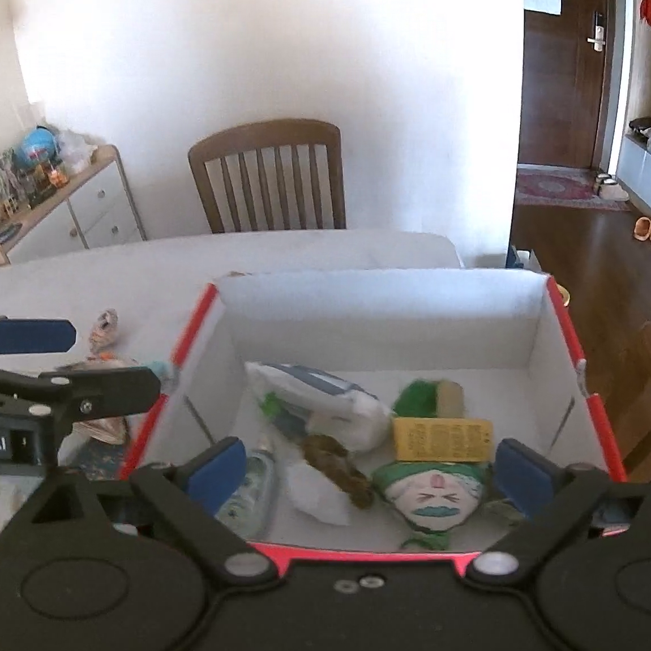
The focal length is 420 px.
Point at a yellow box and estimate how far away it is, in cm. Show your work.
Location: (421, 440)
Edges: (442, 418), (442, 461)
Size in pixels = 461 - 418 = 43 px
Actual size: about 3.0 cm
Depth = focal length * actual size / size in pixels = 420 * 3.0 / 43 = 29.3 cm
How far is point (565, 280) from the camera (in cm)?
170.3
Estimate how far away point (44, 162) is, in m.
0.920
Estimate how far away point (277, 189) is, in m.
1.168
